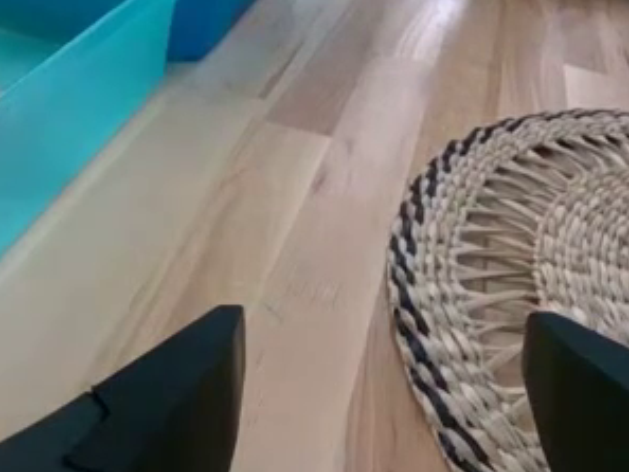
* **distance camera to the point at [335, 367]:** 24.8 cm
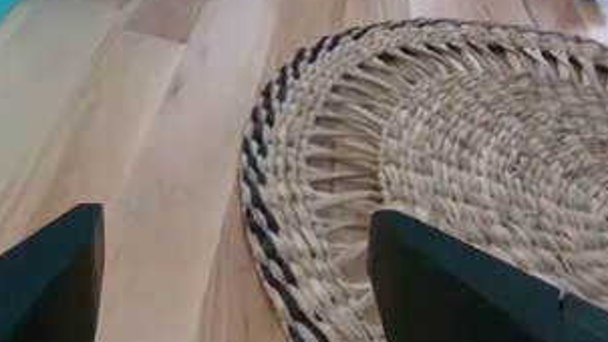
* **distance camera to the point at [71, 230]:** 9.0 cm
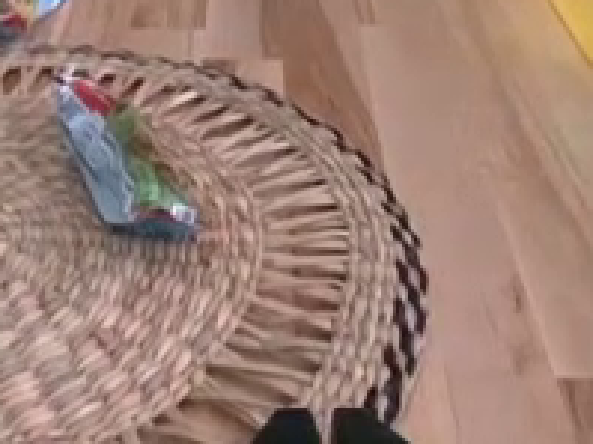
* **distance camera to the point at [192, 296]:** 34.8 cm
